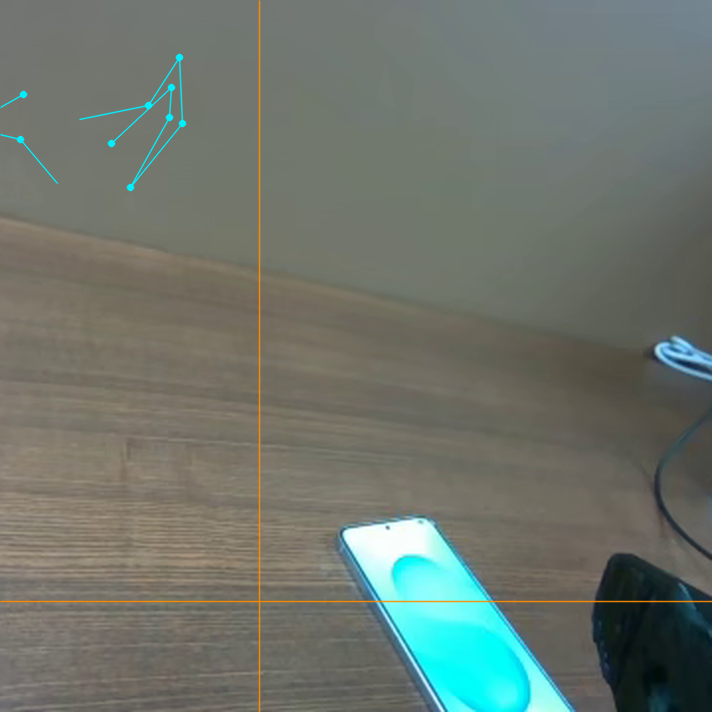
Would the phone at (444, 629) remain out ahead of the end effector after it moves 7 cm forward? yes
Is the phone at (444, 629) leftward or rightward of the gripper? right
